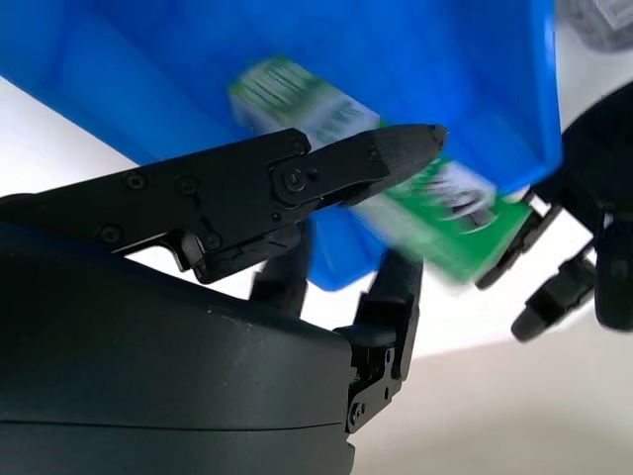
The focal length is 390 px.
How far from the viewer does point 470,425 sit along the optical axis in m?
0.559

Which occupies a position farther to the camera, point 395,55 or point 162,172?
point 395,55

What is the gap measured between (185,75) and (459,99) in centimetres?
17.4

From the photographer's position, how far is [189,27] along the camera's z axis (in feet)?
0.606

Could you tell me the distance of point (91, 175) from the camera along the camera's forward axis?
21.7 cm

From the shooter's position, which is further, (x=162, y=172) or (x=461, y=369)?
(x=461, y=369)

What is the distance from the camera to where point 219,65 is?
203 mm

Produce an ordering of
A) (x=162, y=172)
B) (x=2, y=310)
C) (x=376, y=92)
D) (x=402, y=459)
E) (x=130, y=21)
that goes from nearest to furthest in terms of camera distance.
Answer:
(x=2, y=310) → (x=162, y=172) → (x=130, y=21) → (x=376, y=92) → (x=402, y=459)

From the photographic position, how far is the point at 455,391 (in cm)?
58.3

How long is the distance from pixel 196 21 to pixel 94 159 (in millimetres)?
93

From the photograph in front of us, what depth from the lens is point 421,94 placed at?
9.84 inches

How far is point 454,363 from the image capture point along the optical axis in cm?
60.6

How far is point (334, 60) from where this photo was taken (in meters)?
0.218

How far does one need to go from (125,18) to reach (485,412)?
0.627 meters

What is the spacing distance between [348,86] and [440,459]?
51.5 centimetres

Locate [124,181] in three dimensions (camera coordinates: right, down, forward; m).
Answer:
(-0.035, -0.010, 0.068)

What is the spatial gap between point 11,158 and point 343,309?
31.3 centimetres

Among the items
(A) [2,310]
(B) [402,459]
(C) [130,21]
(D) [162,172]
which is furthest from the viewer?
(B) [402,459]

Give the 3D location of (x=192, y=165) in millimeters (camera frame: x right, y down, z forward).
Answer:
(-26, -14, 75)

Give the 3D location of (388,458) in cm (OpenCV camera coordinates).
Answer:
(8.6, 29.7, 52.2)

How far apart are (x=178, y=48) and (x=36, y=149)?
0.296 ft

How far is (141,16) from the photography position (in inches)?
6.90

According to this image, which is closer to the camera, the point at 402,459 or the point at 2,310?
the point at 2,310
